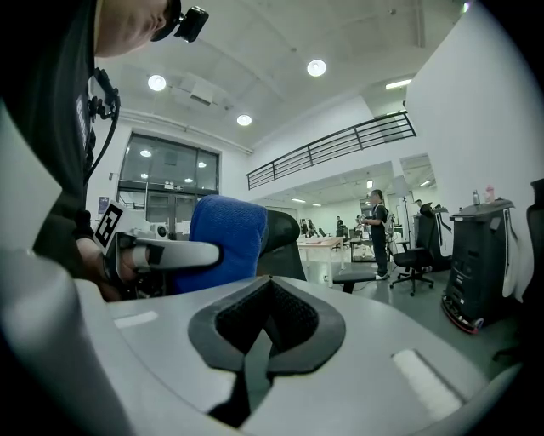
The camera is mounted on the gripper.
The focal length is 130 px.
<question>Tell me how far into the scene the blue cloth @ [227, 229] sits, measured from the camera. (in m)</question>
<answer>about 0.13 m</answer>
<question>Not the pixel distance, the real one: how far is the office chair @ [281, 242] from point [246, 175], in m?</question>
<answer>about 5.64 m</answer>
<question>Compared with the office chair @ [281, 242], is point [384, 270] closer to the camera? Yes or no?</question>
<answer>no</answer>
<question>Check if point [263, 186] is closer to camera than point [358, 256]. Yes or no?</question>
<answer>no</answer>
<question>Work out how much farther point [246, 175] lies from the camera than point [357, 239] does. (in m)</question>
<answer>about 2.85 m</answer>
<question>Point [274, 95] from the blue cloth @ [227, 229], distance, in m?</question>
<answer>about 4.98 m</answer>
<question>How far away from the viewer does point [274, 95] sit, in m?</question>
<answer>about 3.35 m</answer>
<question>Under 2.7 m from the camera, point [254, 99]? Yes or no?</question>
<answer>no</answer>
